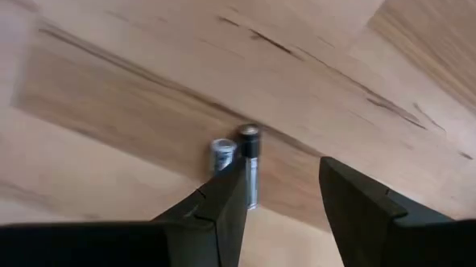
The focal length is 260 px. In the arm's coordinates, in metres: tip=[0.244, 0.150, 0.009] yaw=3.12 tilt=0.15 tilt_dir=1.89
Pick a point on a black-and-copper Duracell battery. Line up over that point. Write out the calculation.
Black-and-copper Duracell battery: at (250, 131)
Where the gripper would land: (282, 142)
Error right in the image ≈ -0.015 m
Error up in the image ≈ 0.008 m
Image right, in the arm's axes = (cos(yaw), sin(yaw)) = (cos(3.12), sin(3.12)) = (-1.000, 0.022)
Image up, in the arm's axes = (-sin(yaw), cos(yaw)) = (-0.022, -1.000)
Move = error right · image right + error up · image up = -0.015 · (-1.000, 0.022) + 0.008 · (-0.022, -1.000) = (0.015, -0.008) m
Goal = tip + move = (0.244, 0.150) + (0.015, -0.008) = (0.259, 0.142) m
Distance to move = √(0.015² + (-0.008)²) = 0.017 m
Lined up before the move (within 0.02 m)? 0.017 < 0.02, so yes
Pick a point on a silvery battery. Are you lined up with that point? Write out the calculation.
Silvery battery: at (222, 145)
Where the gripper would land: (282, 142)
Error right in the image ≈ -0.028 m
Error up in the image ≈ 0.001 m
Image right, in the arm's axes = (cos(yaw), sin(yaw)) = (cos(3.12), sin(3.12)) = (-1.000, 0.022)
Image up, in the arm's axes = (-sin(yaw), cos(yaw)) = (-0.022, -1.000)
Move = error right · image right + error up · image up = -0.028 · (-1.000, 0.022) + 0.001 · (-0.022, -1.000) = (0.028, -0.002) m
Goal = tip + move = (0.244, 0.150) + (0.028, -0.002) = (0.272, 0.148) m
Distance to move = √(0.028² + (-0.002)²) = 0.028 m
Lined up (within 0.02 m)? 0.028 ≥ 0.02, so no
